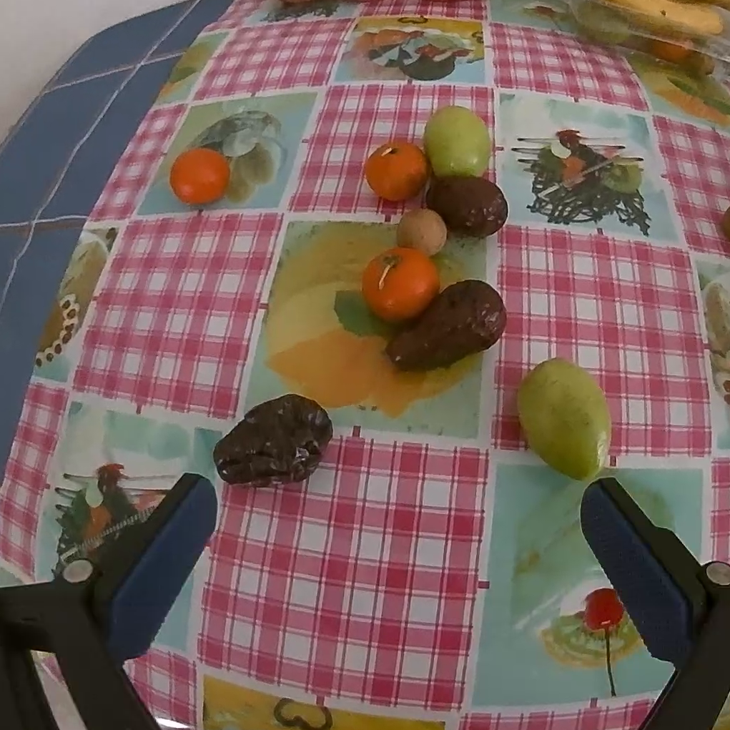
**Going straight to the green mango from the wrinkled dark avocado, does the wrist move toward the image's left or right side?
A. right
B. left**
A.

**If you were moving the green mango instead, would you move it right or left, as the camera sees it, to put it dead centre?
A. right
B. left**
B.

